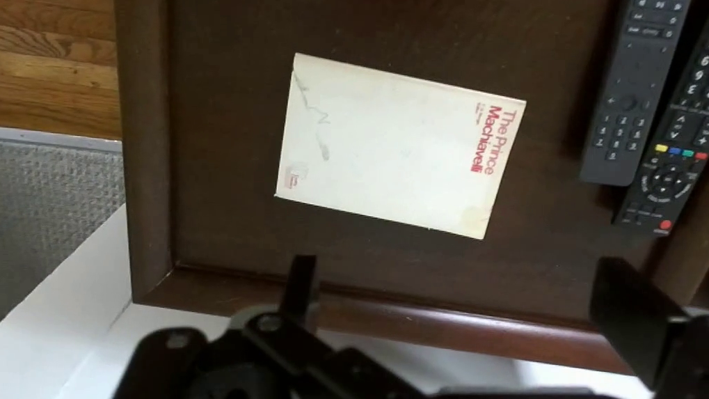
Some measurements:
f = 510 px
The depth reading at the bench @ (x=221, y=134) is seventeen inches.
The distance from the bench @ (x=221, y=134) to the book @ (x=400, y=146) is six inches.
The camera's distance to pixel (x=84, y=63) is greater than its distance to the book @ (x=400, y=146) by twenty-eight inches.
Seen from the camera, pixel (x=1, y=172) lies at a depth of forty-nine inches.
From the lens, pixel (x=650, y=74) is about fifteen inches away.
